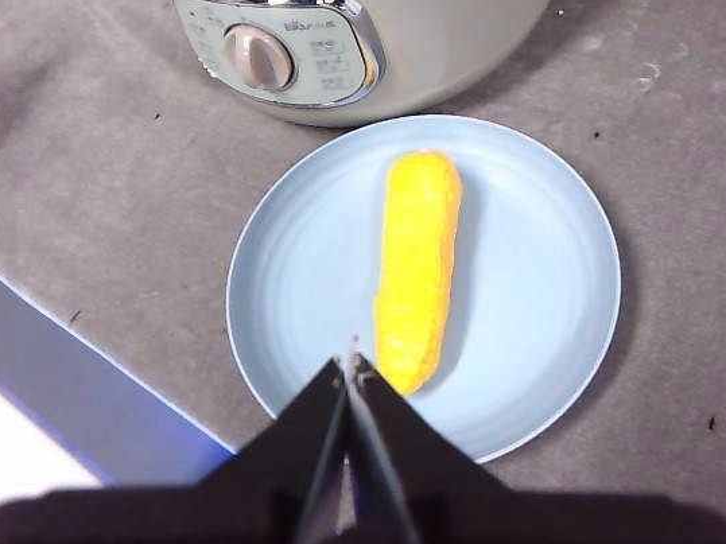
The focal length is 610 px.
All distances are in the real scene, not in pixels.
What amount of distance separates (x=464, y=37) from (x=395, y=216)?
0.343ft

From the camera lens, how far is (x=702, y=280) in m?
0.302

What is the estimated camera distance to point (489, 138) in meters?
0.343

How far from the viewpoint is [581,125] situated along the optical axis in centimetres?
35.7

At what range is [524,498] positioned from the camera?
0.193 ft

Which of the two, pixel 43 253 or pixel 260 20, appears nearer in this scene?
pixel 260 20

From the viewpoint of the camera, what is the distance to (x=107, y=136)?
1.445 feet

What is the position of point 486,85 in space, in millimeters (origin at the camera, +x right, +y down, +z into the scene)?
(79, -119, 386)

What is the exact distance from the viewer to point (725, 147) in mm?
331

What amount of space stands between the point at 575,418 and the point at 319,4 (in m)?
0.228

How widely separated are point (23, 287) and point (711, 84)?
43.8cm

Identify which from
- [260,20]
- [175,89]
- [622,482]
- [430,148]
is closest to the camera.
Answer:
[622,482]

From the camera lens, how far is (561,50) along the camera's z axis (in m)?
0.385

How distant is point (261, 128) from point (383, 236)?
129mm

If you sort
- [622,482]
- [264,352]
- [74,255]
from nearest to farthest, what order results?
[622,482] < [264,352] < [74,255]

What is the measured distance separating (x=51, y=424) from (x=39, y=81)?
288 millimetres

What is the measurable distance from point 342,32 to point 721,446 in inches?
10.04

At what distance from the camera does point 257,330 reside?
0.330 m

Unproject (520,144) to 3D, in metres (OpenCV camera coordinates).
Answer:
(0.087, -0.070, 0.335)

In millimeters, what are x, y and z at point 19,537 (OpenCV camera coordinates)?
(-29, 23, 52)

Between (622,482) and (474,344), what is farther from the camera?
(474,344)

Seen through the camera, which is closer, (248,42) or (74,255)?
(248,42)

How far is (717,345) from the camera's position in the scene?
288 millimetres
